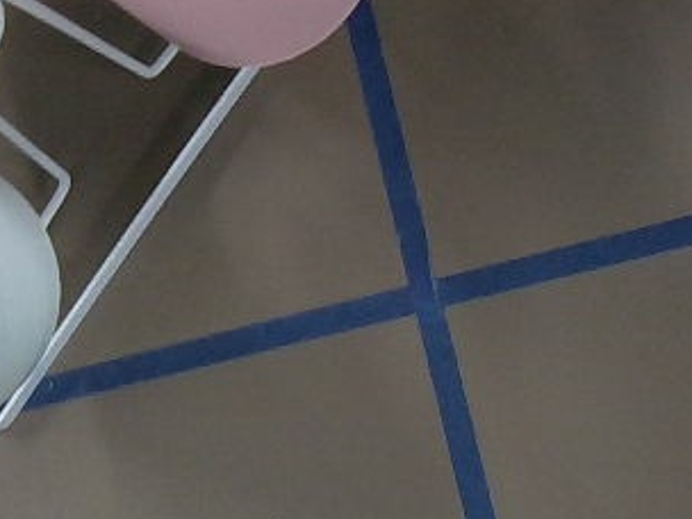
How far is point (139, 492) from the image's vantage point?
0.360 m

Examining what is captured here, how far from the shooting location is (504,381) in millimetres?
358

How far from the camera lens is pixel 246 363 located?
0.361 meters

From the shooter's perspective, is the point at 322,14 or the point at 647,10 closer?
the point at 322,14

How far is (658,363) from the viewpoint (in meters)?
0.357

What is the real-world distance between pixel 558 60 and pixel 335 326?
0.390 ft

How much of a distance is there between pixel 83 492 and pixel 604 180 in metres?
0.207

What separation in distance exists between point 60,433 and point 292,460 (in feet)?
0.264

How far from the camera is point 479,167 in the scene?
363mm

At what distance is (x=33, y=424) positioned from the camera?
1.189 ft

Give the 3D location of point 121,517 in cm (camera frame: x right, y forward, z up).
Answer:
(-7.7, 36.0, -8.8)

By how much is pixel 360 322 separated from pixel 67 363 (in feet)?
0.334

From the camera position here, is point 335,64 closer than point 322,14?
No

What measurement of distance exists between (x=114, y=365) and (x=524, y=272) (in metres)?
0.144

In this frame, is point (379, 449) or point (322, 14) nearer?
point (322, 14)

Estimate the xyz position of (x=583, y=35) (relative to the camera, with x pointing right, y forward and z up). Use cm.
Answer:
(8.1, 36.5, 7.7)

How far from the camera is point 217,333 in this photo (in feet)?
1.188

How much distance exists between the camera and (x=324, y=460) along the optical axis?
0.359 m

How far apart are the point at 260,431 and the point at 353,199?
0.281 ft

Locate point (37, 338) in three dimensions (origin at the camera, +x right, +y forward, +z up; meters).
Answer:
(-0.076, 0.260, -0.019)

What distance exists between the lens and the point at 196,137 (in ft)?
1.197
